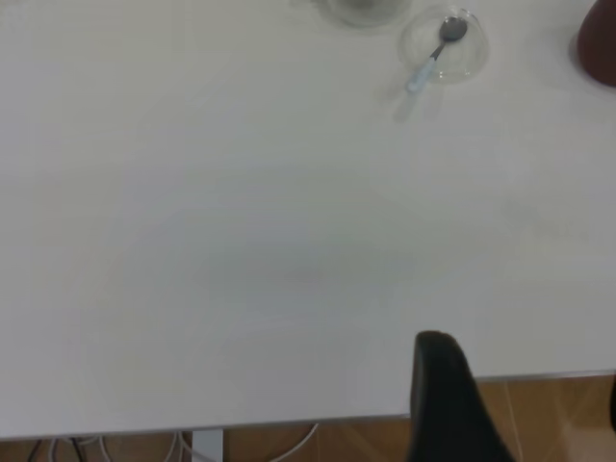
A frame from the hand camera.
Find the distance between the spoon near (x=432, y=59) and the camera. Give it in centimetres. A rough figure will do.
58

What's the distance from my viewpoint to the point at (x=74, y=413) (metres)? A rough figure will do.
0.45

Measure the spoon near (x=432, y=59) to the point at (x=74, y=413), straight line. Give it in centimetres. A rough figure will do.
45

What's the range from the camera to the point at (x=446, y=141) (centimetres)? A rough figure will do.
55

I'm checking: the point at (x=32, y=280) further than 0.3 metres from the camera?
Yes.

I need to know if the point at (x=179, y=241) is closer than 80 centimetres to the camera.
Yes.

